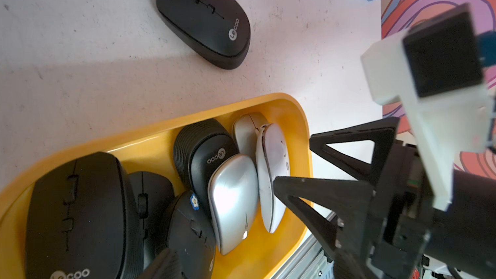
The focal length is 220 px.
is the black mouse at (205, 16) on the gripper's right side -> No
Gripper needs to go left or right to reach the white mouse at (272, 156)? Reply in plain English. -> To bring the tool in line with the white mouse at (272, 156), nudge it right.
Tell me whether the black mouse at (205, 16) is above or below the gripper axis in the wrist view, and how far. Answer in m. Reply in plain English. -> Looking through the wrist camera, the vertical separation between the gripper's forward line and the black mouse at (205, 16) is 0.089 m up.
